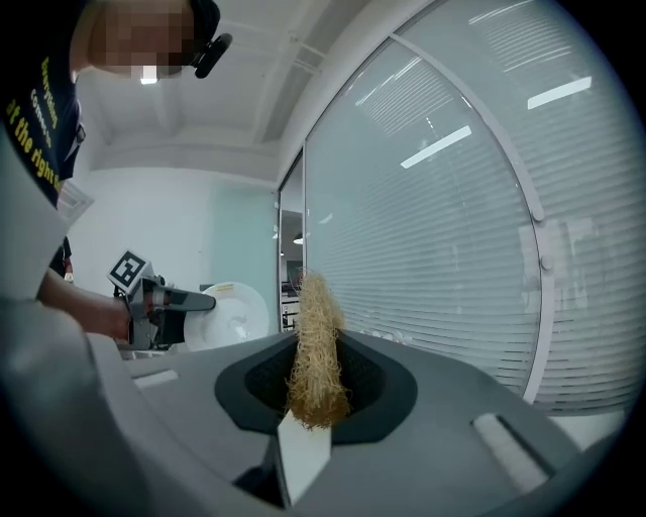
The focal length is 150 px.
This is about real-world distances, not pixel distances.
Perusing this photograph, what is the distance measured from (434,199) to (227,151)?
272.4 centimetres

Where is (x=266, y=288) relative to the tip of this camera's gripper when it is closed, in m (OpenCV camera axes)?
(-0.681, 0.363, 1.708)

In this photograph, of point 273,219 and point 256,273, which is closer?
point 256,273

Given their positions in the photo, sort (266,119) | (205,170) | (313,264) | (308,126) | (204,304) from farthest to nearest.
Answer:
(266,119), (205,170), (308,126), (313,264), (204,304)

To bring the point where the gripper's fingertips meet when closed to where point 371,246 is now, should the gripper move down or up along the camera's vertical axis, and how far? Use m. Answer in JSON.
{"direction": "up", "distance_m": 0.085}

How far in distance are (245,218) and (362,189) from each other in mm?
1633

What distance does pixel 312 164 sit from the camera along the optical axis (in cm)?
110.2

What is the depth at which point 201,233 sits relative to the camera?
1.499m

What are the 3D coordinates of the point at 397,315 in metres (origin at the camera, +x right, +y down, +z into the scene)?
(0.256, 0.207, 0.471)

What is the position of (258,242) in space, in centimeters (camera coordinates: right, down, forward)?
(-79.9, -15.2, 183.9)

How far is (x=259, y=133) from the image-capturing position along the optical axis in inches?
78.93

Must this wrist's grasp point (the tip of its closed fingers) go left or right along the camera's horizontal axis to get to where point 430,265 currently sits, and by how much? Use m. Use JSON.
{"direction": "right", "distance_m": 0.321}

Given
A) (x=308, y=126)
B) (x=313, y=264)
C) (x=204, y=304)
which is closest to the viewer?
(x=204, y=304)

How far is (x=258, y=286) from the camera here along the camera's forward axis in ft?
5.801

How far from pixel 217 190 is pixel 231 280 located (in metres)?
1.155

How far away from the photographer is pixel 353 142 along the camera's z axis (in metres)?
0.693

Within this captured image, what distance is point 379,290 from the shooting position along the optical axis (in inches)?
21.61

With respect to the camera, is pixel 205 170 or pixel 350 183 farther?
pixel 205 170

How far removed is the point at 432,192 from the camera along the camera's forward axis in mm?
381

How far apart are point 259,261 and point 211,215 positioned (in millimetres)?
823

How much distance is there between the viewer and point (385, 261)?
532mm

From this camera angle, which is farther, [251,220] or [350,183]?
[251,220]

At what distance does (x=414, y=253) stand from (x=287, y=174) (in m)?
1.779

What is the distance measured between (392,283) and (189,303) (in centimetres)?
55.4

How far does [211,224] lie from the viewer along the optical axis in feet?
5.146

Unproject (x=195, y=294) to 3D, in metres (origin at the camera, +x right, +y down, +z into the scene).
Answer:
(-0.214, 0.067, 0.210)

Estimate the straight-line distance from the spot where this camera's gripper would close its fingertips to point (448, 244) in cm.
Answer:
43.1
